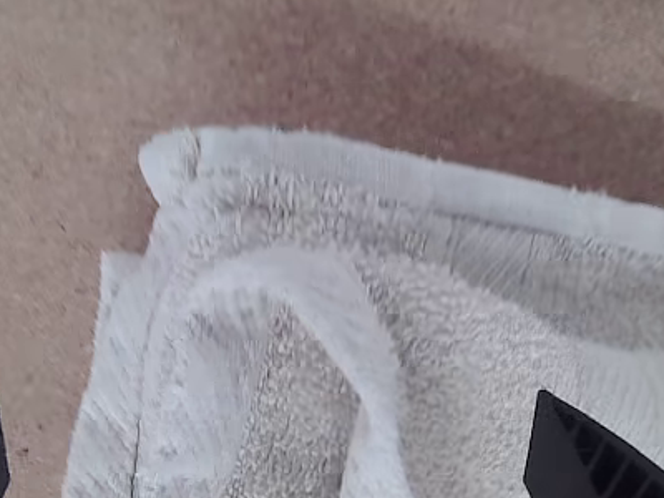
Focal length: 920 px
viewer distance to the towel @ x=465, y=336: 18.1 cm
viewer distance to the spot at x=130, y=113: 20.1 cm
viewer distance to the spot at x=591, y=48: 20.4 cm
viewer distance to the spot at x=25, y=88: 20.1 cm
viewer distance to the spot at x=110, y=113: 20.1 cm
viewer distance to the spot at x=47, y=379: 19.5 cm
